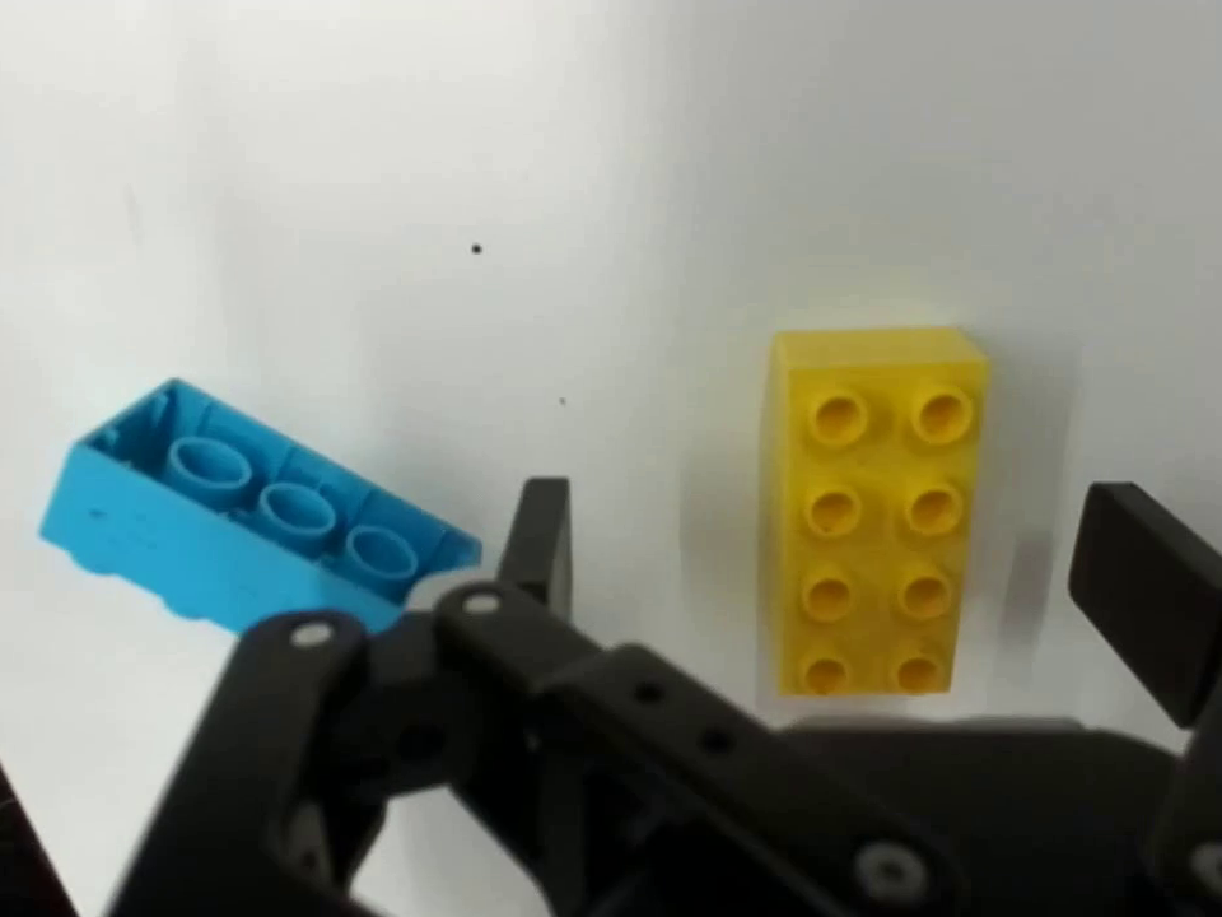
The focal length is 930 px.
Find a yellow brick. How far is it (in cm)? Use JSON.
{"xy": [878, 522], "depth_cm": 15.6}
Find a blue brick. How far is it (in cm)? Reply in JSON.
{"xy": [214, 541], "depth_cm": 14.9}
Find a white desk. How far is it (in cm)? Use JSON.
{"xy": [633, 320], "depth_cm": 16.5}
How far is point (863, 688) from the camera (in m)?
0.17
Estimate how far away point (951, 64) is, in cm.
14.7
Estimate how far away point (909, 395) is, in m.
0.15
